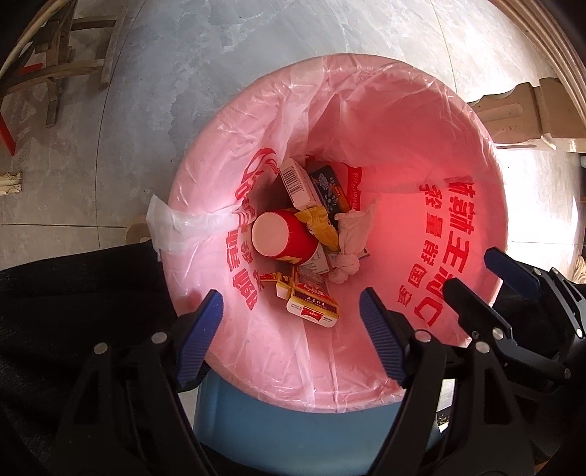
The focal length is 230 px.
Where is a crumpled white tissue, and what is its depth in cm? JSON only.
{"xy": [348, 242], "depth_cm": 30.3}
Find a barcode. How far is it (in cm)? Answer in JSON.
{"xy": [299, 183], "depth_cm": 24.7}
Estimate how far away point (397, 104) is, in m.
0.122
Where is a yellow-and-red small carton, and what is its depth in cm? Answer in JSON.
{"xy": [311, 304], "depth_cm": 23.5}
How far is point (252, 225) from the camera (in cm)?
25.9
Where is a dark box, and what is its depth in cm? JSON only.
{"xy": [330, 189], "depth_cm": 32.1}
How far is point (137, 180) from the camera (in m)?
0.346
